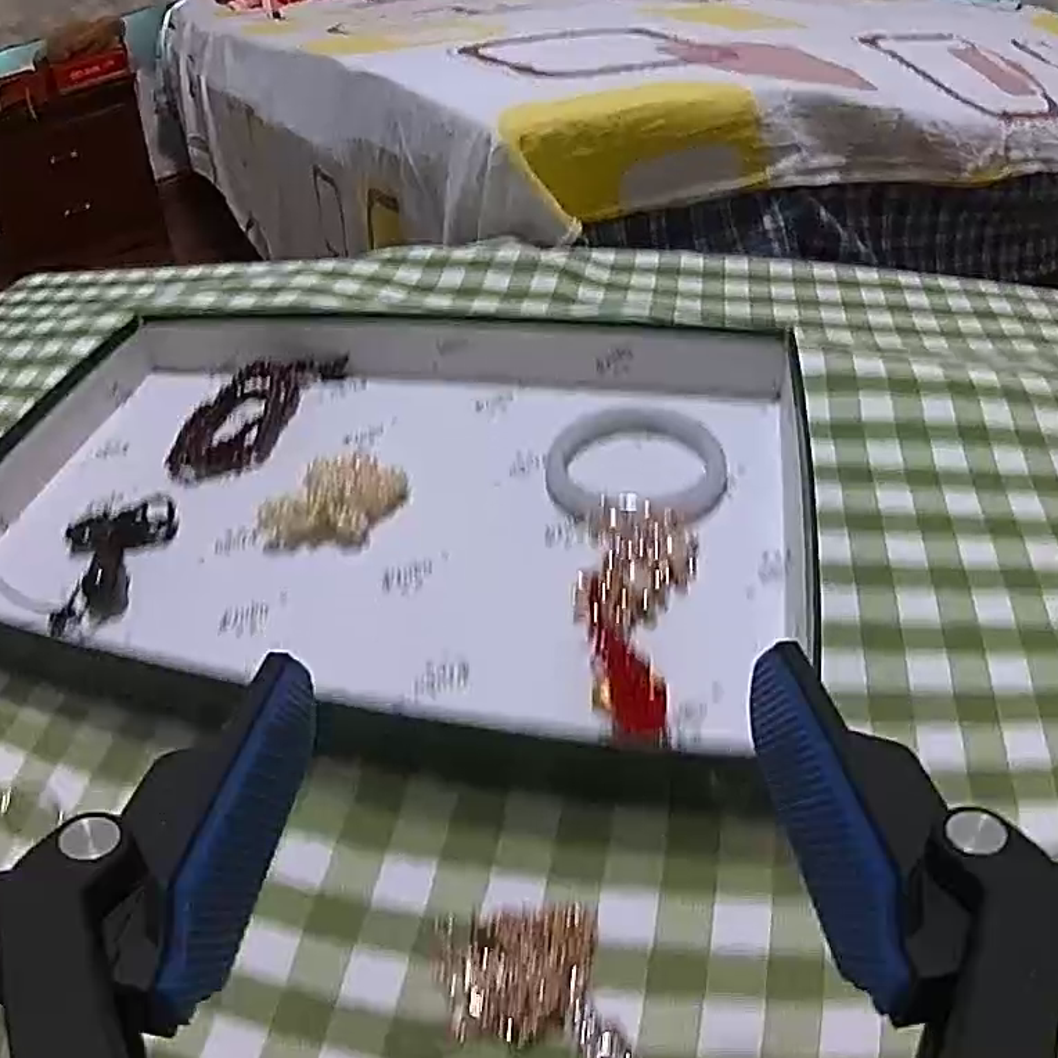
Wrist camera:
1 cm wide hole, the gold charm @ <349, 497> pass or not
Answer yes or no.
No

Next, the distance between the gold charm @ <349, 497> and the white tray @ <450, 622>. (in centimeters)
6.5 cm

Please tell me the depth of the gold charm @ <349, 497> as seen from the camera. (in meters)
0.306 m

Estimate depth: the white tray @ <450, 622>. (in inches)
10.7 in

